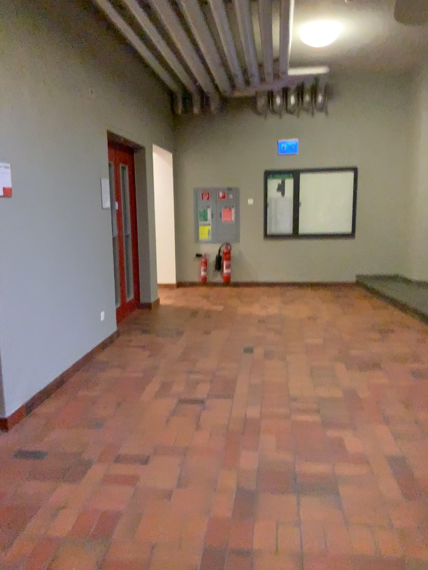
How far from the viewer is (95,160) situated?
4.56m

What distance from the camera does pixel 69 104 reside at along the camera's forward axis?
392 cm

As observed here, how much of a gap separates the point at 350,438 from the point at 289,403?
0.63m

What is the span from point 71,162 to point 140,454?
244cm

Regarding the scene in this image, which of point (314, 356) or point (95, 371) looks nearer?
point (95, 371)

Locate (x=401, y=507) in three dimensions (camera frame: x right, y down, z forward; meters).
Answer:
(0.90, 1.10, 2.28)

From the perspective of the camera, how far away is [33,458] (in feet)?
9.05

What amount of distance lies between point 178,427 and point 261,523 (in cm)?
108

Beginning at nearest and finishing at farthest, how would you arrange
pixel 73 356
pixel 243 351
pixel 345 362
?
pixel 73 356 < pixel 345 362 < pixel 243 351

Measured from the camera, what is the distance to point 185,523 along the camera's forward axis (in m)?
2.17

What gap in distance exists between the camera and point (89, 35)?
4301mm

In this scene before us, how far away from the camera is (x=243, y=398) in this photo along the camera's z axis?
361 cm

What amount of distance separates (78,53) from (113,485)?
3.49m

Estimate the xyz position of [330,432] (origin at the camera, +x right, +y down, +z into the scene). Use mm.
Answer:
(748, 983, 3045)

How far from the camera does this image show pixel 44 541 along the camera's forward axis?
81.3 inches

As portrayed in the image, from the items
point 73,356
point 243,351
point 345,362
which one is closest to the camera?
point 73,356

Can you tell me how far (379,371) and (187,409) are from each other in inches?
71.8

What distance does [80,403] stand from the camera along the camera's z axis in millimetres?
3523

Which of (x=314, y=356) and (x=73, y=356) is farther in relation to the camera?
(x=314, y=356)

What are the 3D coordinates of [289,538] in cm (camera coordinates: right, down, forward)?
(33, 113, 206)

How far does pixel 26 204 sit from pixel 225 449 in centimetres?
207

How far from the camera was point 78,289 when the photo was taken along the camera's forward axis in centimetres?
418
